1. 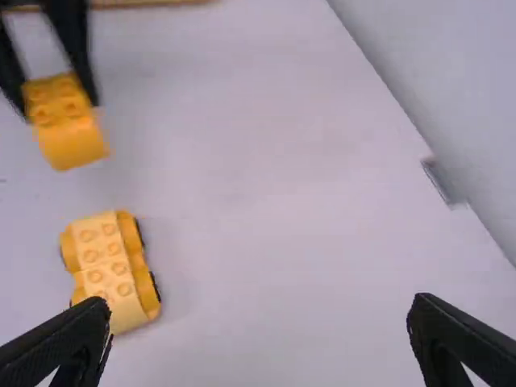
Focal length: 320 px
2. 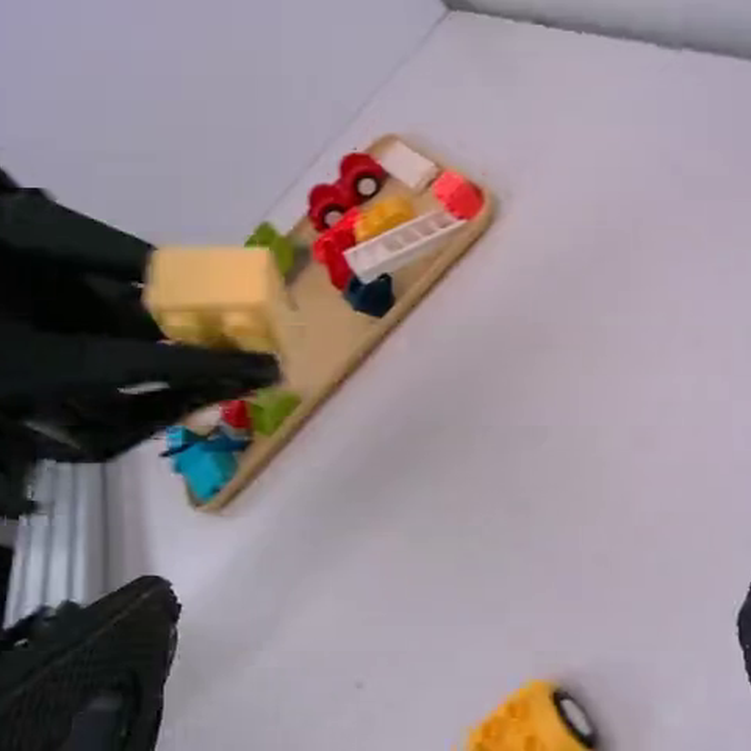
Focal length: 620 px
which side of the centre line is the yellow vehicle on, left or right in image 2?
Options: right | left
right
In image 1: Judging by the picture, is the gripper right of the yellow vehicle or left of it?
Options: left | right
right
